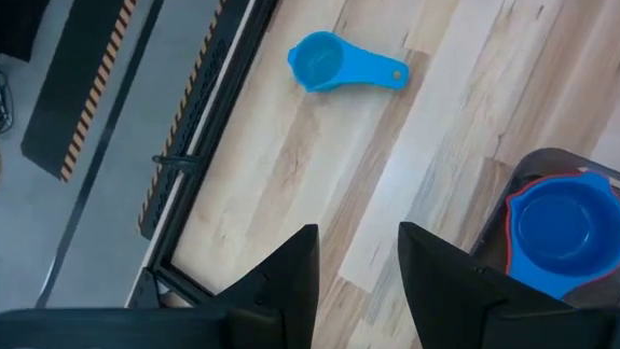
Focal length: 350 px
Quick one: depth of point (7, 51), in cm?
207.5 centimeters or so.
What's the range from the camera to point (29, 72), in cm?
That's 213.0 centimeters.
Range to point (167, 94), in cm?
167.6 centimeters or so.
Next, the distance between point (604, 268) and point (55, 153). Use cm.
Estimated: 235.4 centimeters.
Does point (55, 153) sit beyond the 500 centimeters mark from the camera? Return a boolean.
false
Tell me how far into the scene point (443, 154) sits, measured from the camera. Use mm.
About 366 millimeters from the camera.
